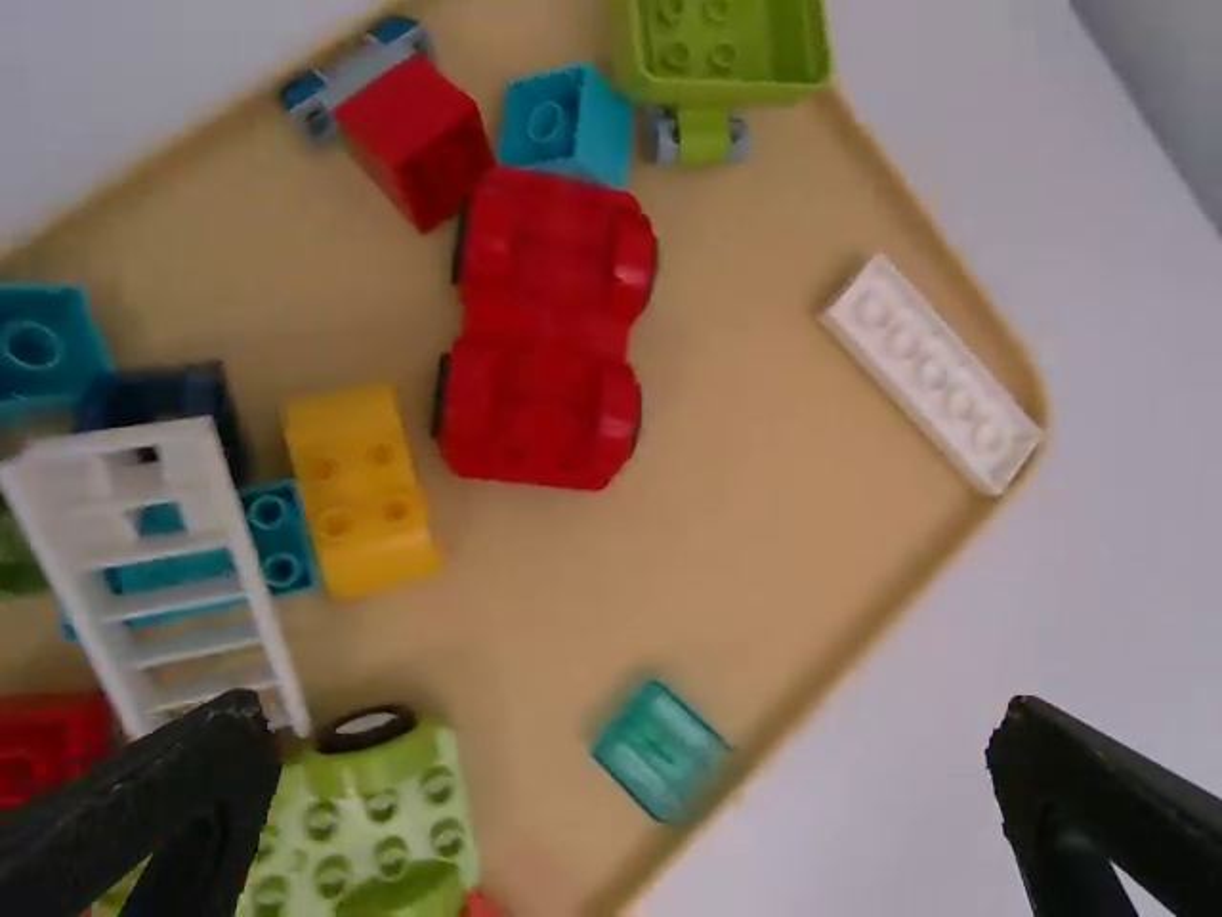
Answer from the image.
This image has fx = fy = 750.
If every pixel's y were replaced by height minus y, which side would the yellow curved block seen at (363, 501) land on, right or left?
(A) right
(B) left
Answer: B
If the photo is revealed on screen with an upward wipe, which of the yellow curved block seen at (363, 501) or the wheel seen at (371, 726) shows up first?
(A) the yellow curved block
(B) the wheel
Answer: B
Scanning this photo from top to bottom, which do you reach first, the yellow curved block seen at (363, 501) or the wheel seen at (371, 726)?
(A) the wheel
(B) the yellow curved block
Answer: B
